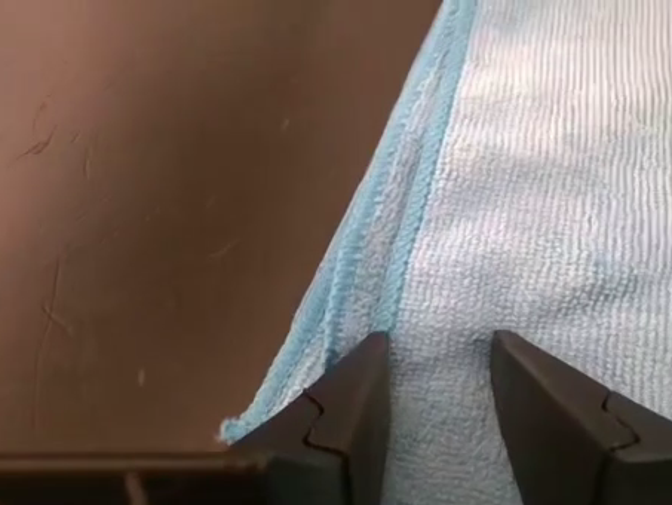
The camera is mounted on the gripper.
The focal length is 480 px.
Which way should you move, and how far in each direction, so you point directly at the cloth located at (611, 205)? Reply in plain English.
Move the gripper 1.8 inches to the right and 1.1 inches up.

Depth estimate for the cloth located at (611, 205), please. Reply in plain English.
Close to 5.0 inches.

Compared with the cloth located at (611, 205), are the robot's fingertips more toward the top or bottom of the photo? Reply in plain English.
The robot's fingertips are nearer the bottom of the photo than the cloth located at (611, 205).

